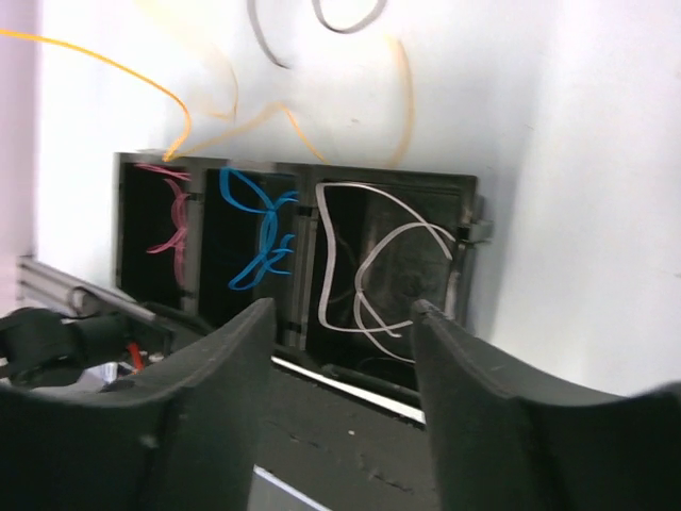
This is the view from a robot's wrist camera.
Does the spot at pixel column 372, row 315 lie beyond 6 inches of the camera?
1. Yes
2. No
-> 1
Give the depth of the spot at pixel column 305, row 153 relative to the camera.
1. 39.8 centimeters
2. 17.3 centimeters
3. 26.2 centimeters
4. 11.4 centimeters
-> 1
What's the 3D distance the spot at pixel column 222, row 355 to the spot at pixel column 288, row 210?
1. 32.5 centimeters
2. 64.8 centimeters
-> 1
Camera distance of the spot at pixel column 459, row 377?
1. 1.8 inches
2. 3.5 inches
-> 2
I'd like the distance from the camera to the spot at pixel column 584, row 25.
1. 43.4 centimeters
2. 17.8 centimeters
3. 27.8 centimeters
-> 3
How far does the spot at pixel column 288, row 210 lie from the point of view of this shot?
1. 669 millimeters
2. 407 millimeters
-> 2
